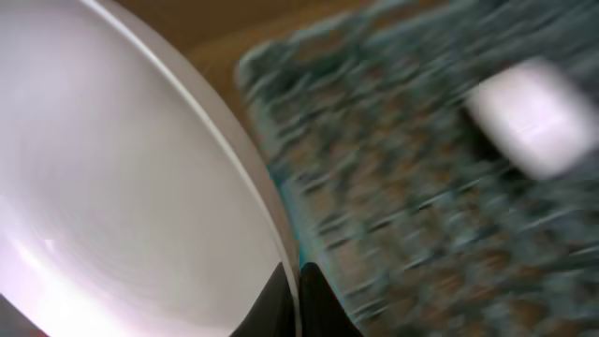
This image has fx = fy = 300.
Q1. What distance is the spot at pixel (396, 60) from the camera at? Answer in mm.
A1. Approximately 401 mm.

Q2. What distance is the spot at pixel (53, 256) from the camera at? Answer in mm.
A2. Approximately 128 mm.

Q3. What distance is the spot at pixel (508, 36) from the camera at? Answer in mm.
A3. Approximately 400 mm.

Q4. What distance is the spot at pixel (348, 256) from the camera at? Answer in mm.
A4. Approximately 327 mm.

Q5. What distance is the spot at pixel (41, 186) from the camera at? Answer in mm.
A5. Approximately 120 mm.

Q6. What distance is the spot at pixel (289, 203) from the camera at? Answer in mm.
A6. Approximately 354 mm.

